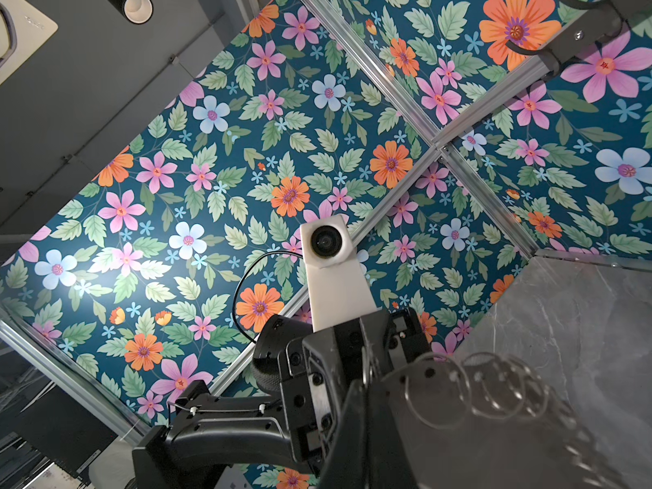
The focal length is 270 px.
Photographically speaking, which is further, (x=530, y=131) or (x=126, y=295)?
(x=126, y=295)

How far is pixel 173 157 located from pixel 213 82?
0.670 feet

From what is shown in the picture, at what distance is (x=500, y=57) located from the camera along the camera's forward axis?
1.321 feet

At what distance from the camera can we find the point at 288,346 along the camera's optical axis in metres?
0.19

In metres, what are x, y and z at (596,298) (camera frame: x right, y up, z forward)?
(0.512, -0.097, 0.453)

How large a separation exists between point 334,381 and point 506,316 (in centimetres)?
63.4

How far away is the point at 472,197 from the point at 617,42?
1.584 feet

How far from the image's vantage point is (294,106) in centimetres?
73.6

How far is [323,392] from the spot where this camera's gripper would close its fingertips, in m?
0.09

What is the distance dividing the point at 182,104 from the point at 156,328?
53.5 cm

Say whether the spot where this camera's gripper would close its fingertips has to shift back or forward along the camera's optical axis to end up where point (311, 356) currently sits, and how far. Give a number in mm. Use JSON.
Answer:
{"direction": "forward", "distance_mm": 79}

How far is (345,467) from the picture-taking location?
0.06m

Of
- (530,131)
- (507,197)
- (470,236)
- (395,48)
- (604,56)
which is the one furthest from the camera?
(470,236)

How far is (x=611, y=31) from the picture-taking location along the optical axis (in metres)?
0.24

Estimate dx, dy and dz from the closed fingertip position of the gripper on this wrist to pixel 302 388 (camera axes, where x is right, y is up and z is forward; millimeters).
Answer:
(-27, -39, 89)

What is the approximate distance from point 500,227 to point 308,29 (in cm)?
73.3

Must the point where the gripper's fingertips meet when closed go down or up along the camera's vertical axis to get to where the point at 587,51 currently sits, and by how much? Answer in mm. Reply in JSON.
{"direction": "up", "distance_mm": 282}

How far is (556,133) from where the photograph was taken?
0.42m

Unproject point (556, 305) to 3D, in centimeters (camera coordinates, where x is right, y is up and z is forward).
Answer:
(48.3, -12.2, 51.5)

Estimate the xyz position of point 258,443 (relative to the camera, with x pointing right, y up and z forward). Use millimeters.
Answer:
(-64, -185, 292)

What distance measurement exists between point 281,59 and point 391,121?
1.065 ft

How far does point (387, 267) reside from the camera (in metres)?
0.76

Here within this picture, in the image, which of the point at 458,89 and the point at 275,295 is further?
the point at 275,295

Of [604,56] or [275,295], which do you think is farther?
[275,295]

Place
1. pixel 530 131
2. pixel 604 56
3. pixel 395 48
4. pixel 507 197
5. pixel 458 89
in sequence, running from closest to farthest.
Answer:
pixel 604 56 < pixel 530 131 < pixel 458 89 < pixel 395 48 < pixel 507 197

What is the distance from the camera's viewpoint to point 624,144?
0.34m

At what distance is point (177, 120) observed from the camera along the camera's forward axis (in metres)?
0.75
